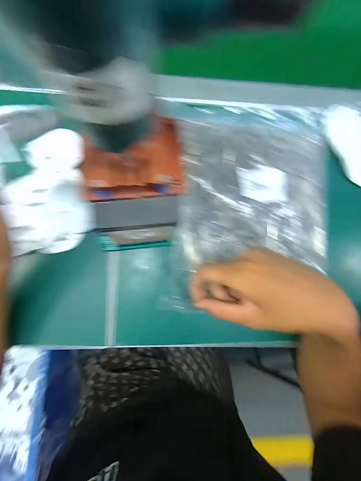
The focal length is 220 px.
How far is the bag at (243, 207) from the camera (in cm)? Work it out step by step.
Edges: (190, 103), (190, 310)
Real size ≈ 26.9 cm
Size in pixels = 310 - 103 = 207 px
Depth = focal length × real size / size in pixels = 220 × 26.9 / 207 = 28.6 cm
